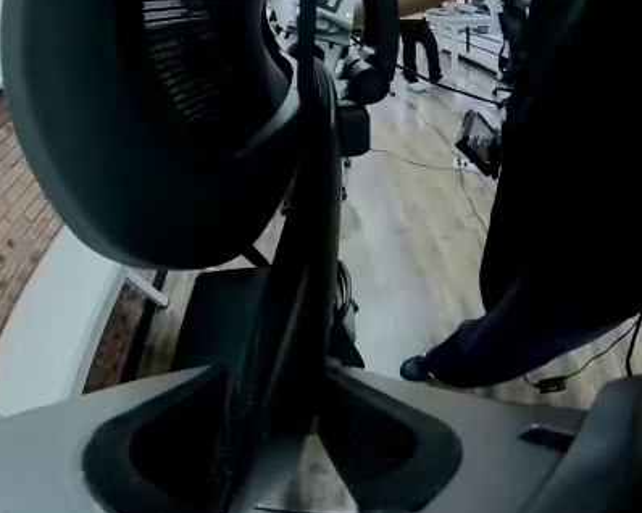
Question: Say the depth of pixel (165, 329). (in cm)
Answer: ~119.8 cm

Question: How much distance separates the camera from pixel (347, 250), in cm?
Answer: ~129.7 cm

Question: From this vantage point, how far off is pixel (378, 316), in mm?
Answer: ~1071 mm

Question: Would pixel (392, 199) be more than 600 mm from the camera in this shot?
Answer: Yes

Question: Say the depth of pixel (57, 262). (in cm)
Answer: ~58.3 cm

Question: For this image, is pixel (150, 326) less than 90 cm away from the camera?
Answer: No

